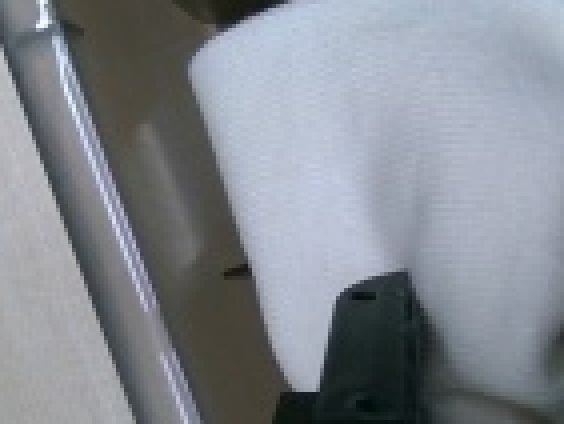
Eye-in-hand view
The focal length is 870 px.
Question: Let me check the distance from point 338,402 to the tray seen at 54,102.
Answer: 67 millimeters

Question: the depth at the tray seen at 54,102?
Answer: 122 millimeters

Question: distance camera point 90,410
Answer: 203 millimeters

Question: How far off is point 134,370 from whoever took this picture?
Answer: 117 millimeters

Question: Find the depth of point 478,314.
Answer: 90 millimeters

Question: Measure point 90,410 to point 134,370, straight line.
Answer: 92 millimeters

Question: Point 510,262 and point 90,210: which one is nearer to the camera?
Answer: point 510,262

